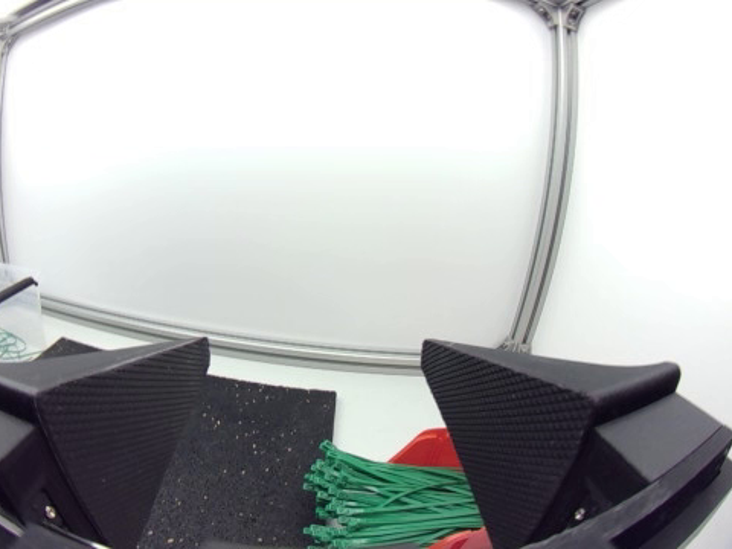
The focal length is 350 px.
Query: how far away is pixel (296, 507) from the camera in this shot
I need it in inches. Reply in plain English.
Result: Roughly 13.6in from the viewpoint.
Query: Please report the distance between the lens and pixel (432, 319). I need it in inches. Reply in plain English.
Result: Maybe 26.8in.
Query: Estimate the camera's range to pixel (211, 458). I need it in inches. Reply in plain English.
Result: Roughly 15.2in.
Query: Tell me if pixel (438, 115) is nearer to the camera than 10in. Answer yes or no.
Result: no
Query: In this photo, does pixel (360, 250) lie less than 16in from the point the shot was taken from? Answer yes or no.
Result: no
Query: Report the depth value at pixel (292, 69). I need it in inches. Reply in plain English.
Result: Depth: 20.1in.
Query: Depth of pixel (267, 461) from the viewer, in inches? Reply in plain English.
Result: Its depth is about 15.9in.
Query: If you measured straight from pixel (432, 319) to pixel (360, 250) with a ruler, what would you get, in inches? Reply in plain English.
Result: Looks like 7.9in.
